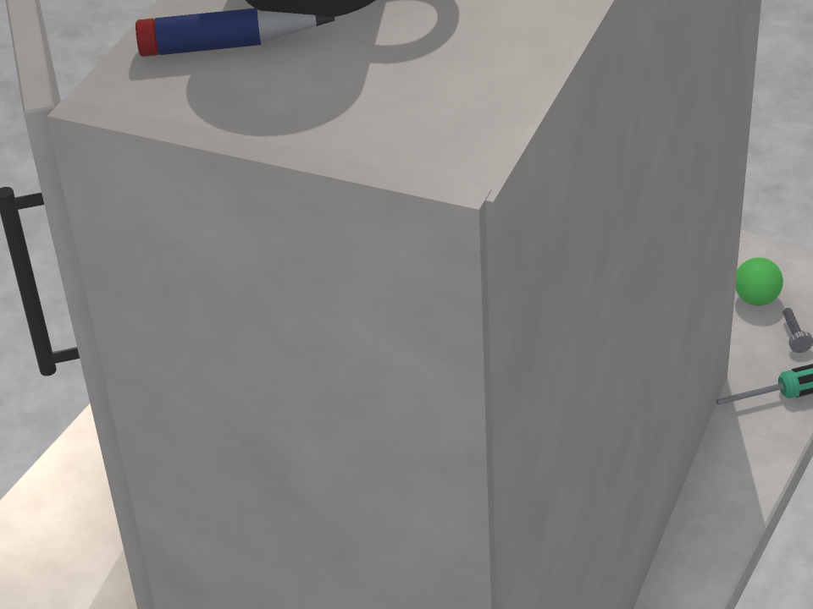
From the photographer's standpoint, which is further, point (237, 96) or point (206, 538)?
point (206, 538)

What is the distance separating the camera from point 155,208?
2.712 feet

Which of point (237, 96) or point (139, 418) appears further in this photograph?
point (139, 418)

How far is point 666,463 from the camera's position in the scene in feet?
4.207

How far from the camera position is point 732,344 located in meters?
1.487

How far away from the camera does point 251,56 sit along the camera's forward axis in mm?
844

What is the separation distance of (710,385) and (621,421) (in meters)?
0.302

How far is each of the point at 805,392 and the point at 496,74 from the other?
0.682 m

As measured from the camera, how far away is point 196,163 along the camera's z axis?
798mm

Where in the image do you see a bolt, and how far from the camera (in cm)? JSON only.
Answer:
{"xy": [798, 337], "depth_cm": 146.4}

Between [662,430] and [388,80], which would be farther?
[662,430]

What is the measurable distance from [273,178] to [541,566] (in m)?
0.310

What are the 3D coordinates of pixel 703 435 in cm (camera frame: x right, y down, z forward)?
(22.8, 10.1, 141.0)

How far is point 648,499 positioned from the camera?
1248mm

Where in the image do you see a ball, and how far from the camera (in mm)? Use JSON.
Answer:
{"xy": [759, 281], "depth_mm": 1493}

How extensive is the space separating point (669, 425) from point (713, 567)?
0.125 meters

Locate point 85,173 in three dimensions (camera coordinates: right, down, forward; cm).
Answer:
(-14.6, -5.9, 83.0)

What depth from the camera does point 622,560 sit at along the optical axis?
1207mm

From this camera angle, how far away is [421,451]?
2.829ft
